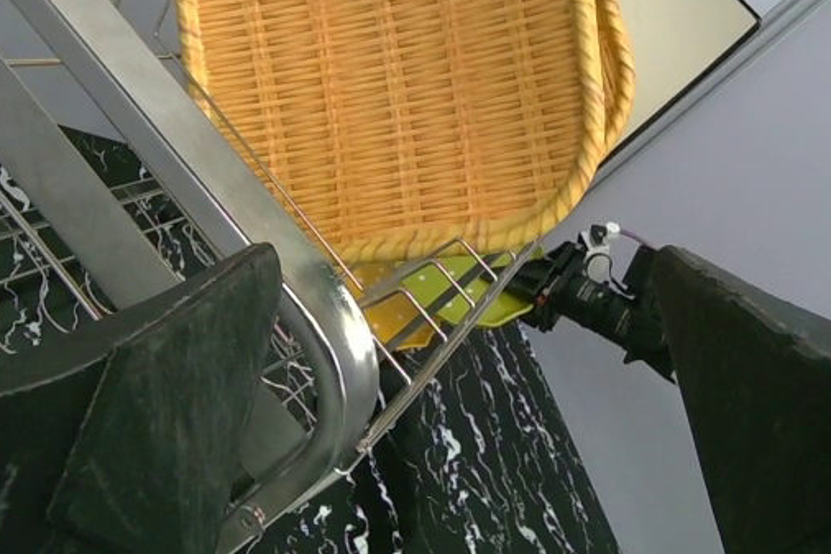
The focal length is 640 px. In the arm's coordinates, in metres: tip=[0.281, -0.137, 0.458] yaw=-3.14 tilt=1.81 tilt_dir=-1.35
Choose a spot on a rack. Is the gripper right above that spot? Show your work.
Rack: pixel (86, 237)
Where the gripper would land: (365, 358)
Offset right in the picture: about -0.073 m
Offset up in the picture: about 0.039 m
Picture right, in the arm's axes = (cos(yaw), sin(yaw)) = (cos(-3.14), sin(-3.14)) = (-1.000, -0.002)
Picture up, in the arm's axes = (-sin(yaw), cos(yaw)) = (0.002, -1.000)
Move = offset right * picture right + offset up * picture up = -0.073 * (-1.000, -0.002) + 0.039 * (0.002, -1.000) = (0.073, -0.039) m
Goal = tip + move = (0.281, -0.137) + (0.073, -0.039) = (0.354, -0.176) m
Length of the move = sqrt(0.073^2 + (-0.039)^2) = 0.083 m
Lined up (within 0.02 m)? 0.083 >= 0.02, so no
